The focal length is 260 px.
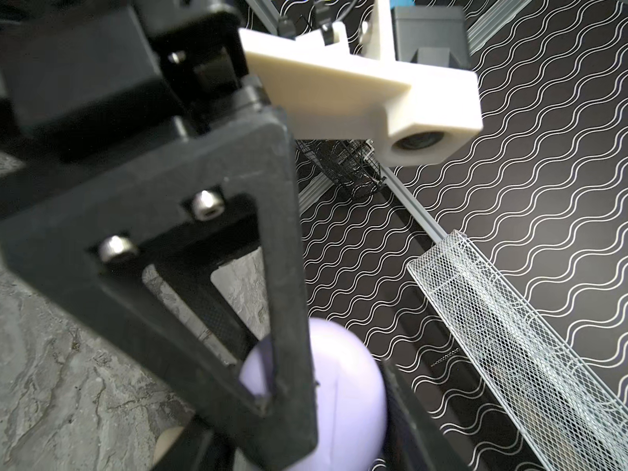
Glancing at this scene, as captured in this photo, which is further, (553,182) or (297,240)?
(553,182)

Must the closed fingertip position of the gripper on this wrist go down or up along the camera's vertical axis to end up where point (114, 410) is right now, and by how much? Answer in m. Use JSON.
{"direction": "down", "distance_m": 0.132}

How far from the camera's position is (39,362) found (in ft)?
0.861

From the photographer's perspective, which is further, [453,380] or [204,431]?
[453,380]

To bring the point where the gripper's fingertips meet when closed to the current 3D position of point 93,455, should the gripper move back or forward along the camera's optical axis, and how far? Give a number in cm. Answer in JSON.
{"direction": "forward", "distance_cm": 16.0}

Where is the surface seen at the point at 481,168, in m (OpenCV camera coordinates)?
(0.379, -0.142, 0.601)

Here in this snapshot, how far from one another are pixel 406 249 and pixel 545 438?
372mm

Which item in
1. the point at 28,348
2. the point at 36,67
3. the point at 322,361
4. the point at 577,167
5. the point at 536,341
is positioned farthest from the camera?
the point at 577,167

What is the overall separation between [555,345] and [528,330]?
2.23 inches

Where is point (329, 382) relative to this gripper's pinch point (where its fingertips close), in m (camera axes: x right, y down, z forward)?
(0.008, -0.007, -0.016)

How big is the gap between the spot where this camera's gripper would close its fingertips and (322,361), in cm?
2.0

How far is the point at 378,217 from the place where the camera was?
70.9cm

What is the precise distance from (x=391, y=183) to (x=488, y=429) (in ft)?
1.640

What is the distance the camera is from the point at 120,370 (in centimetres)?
31.3

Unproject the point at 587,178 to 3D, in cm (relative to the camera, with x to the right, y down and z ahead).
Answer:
(51.1, -10.0, 50.1)

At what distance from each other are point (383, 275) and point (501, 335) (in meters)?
0.292

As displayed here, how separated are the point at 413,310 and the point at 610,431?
0.307m

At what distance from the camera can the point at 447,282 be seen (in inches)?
17.60

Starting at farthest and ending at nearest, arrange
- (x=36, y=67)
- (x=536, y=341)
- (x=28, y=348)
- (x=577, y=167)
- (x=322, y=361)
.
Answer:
(x=577, y=167), (x=536, y=341), (x=28, y=348), (x=322, y=361), (x=36, y=67)

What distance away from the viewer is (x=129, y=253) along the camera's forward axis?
59 millimetres

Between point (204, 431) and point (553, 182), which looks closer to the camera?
point (204, 431)

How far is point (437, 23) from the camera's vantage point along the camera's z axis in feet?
0.305

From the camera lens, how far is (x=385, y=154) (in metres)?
0.107

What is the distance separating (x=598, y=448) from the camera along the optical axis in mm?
320

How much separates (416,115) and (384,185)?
0.639 m

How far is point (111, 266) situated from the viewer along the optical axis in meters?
0.059

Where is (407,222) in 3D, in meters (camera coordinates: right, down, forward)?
(0.231, -0.031, 0.663)
